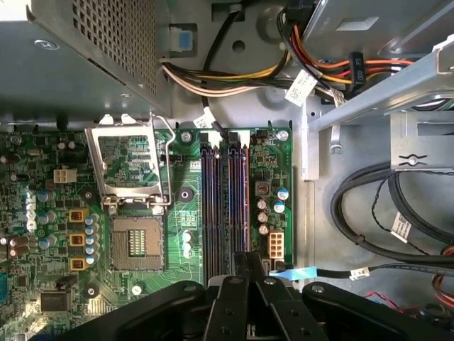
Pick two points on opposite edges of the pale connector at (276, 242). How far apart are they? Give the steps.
Actual size: about 1.9 cm
Opposite edges: (276, 231), (276, 258)
Apparent size = 258 - 231 = 27 px
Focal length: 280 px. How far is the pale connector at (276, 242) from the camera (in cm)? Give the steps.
Depth = focal length * actual size / apparent size = 280 * 1.9 / 27 = 19.7 cm
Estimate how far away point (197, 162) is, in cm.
21.1
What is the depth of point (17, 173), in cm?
21.4
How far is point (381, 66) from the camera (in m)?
0.189
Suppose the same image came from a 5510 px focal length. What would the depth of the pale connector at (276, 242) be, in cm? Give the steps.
Depth = focal length * actual size / apparent size = 5510 * 1.9 / 27 = 387.7 cm
